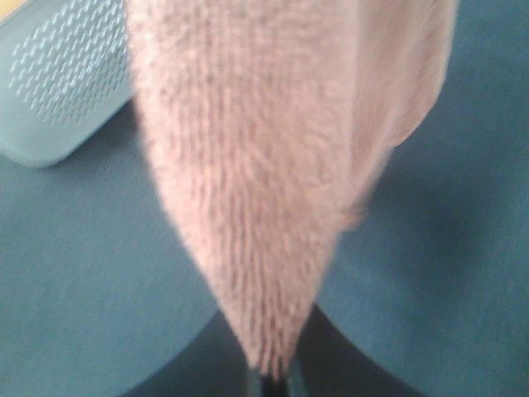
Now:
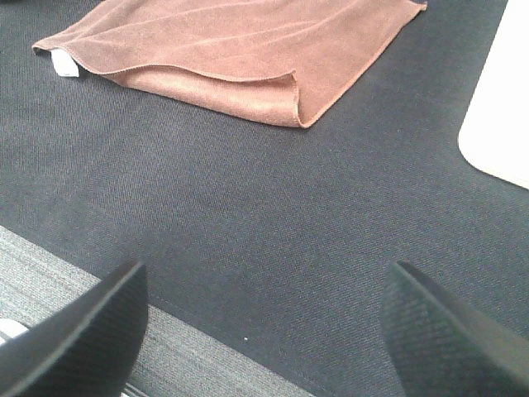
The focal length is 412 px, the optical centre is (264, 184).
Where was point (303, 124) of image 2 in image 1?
out of view
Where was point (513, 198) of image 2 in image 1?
out of view
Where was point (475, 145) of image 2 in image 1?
out of view
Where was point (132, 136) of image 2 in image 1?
out of view
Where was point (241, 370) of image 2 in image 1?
out of view
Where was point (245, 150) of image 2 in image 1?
out of view
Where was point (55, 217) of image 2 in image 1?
out of view
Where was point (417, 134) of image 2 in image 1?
out of view
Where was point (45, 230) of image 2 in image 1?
out of view
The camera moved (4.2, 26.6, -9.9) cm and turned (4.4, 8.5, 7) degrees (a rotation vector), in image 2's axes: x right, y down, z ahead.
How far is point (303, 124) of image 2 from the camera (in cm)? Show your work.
In image 1: out of view, so can't triangulate
Depth ≈ 37.1 cm
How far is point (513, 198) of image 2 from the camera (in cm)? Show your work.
In image 1: out of view, so can't triangulate
Depth ≈ 34.0 cm
